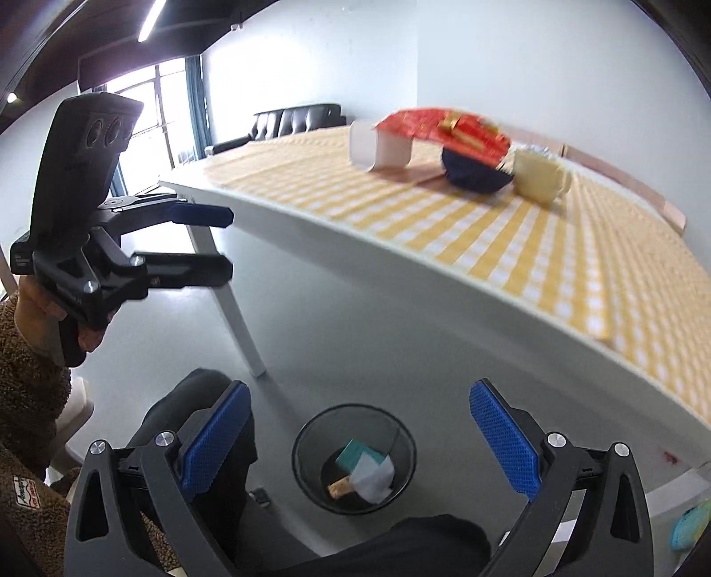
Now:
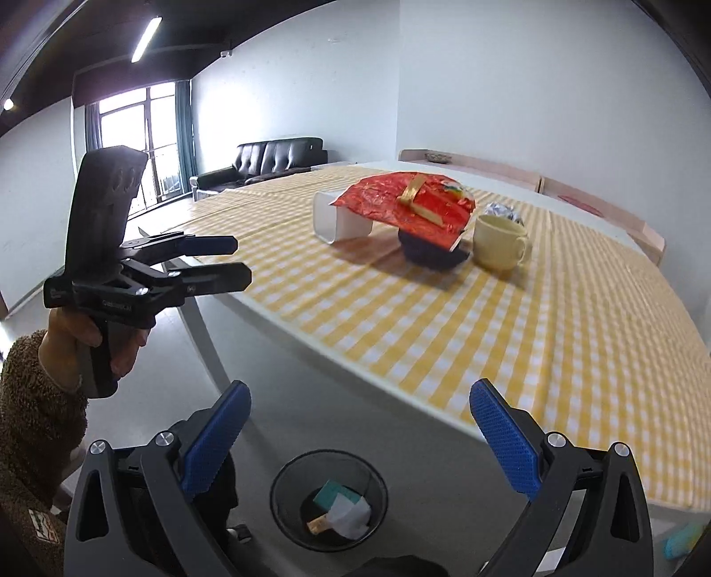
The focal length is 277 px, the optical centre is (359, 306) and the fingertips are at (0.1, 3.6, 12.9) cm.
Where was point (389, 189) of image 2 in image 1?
[429, 118]
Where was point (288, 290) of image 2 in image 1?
[332, 200]
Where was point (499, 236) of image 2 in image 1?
[539, 166]
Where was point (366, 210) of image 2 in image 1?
[408, 132]
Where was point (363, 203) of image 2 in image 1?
[404, 126]
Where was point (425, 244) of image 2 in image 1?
[471, 162]
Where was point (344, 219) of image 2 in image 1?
[385, 143]
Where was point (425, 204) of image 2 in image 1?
[465, 132]
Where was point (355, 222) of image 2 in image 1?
[395, 149]
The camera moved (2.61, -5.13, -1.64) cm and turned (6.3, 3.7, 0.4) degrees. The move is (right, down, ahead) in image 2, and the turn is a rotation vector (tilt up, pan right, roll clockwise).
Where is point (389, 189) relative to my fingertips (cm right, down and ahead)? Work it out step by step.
Same point in image 1: (429, 118)
Lens distortion: too large to triangulate
Estimated depth: about 29.8 cm
Right of the camera: about 3.5 cm
Down from the camera: about -13.6 cm
From the fingertips = (right, down, depth) - fingertips = (3.5, -13.6, 29.8) - (0.1, 3.6, 12.9) = (3.4, -17.2, 16.9) cm
Would closing now pinch that exact spot? no
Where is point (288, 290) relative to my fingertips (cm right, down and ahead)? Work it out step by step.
Same point in image 1: (332, 200)
Lens distortion: too large to triangulate
Estimated depth: about 24.8 cm
Right of the camera: about -6.5 cm
Down from the camera: about -1.5 cm
From the fingertips = (right, down, depth) - fingertips = (-6.5, -1.5, 24.8) - (0.1, 3.6, 12.9) = (-6.6, -5.1, 11.9) cm
Would closing now pinch that exact spot? no
